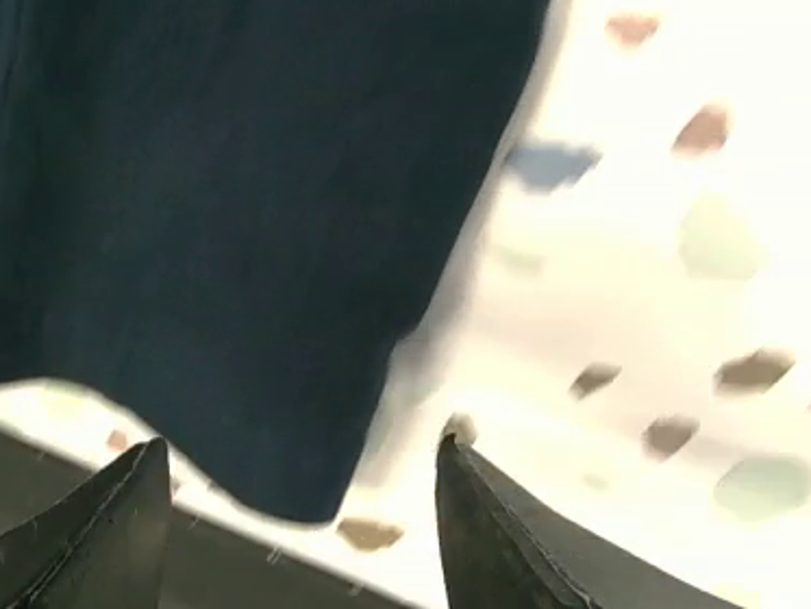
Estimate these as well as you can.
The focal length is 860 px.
How deep is the navy cloth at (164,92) relative to the fingertips, in the gripper's pointing direction? Use mm.
About 97 mm
On which side, left or right, of the fingers is the navy cloth?
Left
